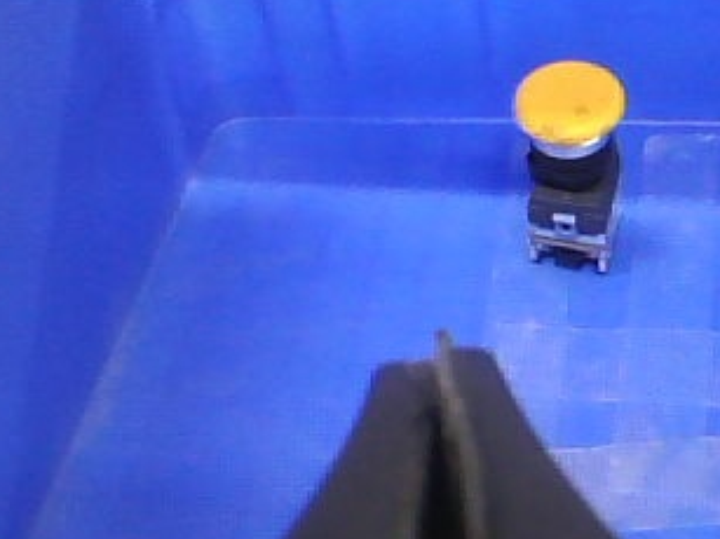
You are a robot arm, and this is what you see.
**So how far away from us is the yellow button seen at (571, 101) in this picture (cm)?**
~39.6 cm

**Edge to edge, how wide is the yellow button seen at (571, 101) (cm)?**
~3.8 cm

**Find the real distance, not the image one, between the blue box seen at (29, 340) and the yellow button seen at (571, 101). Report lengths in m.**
~0.198 m

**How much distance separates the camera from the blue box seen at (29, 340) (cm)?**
~38.2 cm

